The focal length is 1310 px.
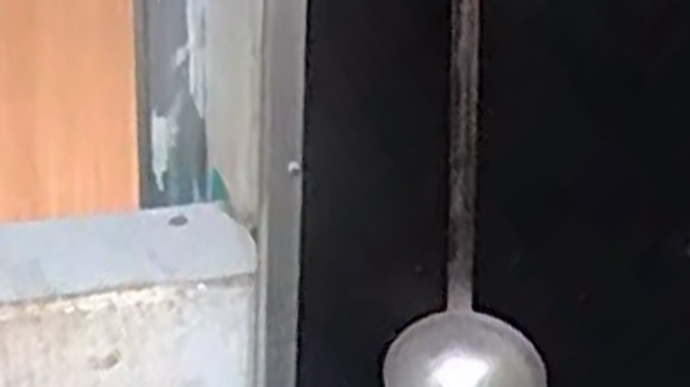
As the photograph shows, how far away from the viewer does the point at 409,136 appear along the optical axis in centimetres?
73.0

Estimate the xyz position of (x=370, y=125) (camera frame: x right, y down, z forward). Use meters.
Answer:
(0.014, -0.037, 0.724)

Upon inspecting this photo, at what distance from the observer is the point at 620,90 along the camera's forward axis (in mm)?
762

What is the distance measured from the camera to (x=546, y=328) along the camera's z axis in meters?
0.820

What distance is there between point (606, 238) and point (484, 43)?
16.8 cm

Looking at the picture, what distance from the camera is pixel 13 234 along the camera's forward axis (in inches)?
32.98

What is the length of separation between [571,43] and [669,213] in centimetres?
14.7

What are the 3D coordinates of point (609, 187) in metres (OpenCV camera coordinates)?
(0.157, -0.004, 0.790)

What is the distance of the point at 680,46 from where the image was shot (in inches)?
30.13

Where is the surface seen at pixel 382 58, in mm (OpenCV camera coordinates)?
(20, -73, 706)

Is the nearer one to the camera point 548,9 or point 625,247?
point 548,9

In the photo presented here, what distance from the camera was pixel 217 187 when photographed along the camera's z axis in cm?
93.9

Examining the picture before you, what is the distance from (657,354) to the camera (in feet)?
2.828

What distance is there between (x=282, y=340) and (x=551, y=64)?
0.221 metres

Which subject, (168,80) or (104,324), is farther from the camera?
(168,80)

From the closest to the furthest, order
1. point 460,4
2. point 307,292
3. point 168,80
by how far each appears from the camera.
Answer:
point 460,4 < point 307,292 < point 168,80

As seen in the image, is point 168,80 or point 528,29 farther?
point 168,80

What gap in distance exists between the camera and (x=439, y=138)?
733mm

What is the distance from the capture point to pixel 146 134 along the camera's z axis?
3.053ft

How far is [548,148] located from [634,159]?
62 millimetres

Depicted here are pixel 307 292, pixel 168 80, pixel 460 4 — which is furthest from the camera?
pixel 168 80

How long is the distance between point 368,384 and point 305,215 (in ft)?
0.395

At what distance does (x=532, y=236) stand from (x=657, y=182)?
8.4cm
